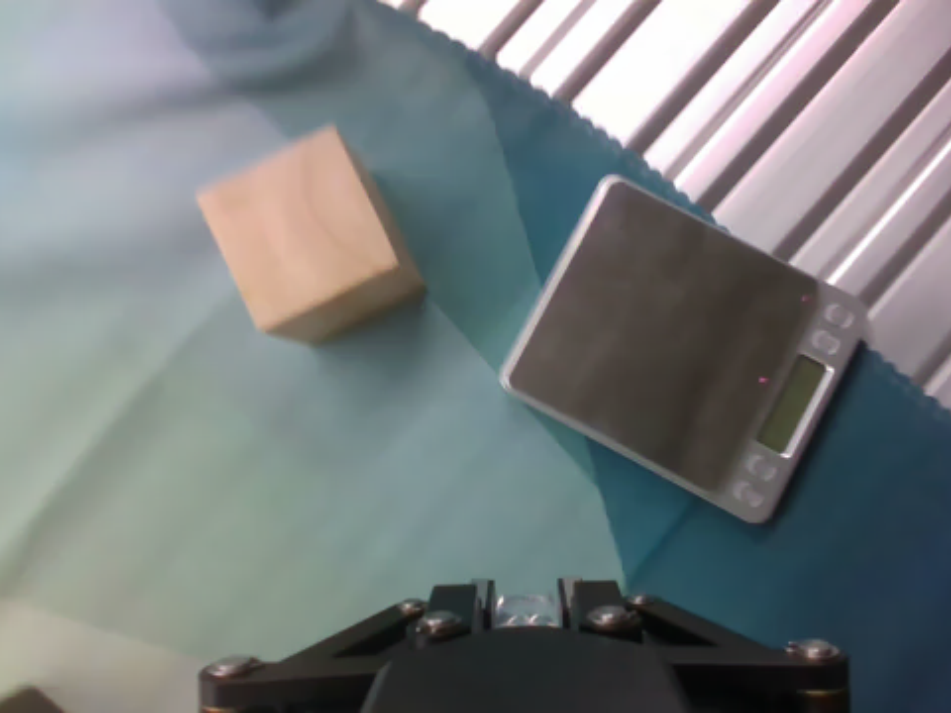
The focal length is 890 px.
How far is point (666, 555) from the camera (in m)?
0.380
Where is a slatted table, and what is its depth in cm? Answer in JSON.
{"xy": [932, 161], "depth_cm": 39.4}
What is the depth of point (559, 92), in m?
0.400
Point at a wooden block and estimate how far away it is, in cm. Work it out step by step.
Pixel: (308, 234)
Opposite edges: (269, 157), (350, 327)
Size in pixels = √((350 - 269)² + (327 - 157)²) = 188 px
Real size ≈ 7.7 cm
Distance = focal length · real size / size in pixels = 890 · 7.7 / 188 = 36.5 cm
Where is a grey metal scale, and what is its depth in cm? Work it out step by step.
Pixel: (688, 347)
Opposite edges: (551, 277), (818, 419)
Size in pixels = √((818 - 551)² + (419 - 277)²) = 302 px
Real size ≈ 12.6 cm
Distance = focal length · real size / size in pixels = 890 · 12.6 / 302 = 37.1 cm
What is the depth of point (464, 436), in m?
0.387
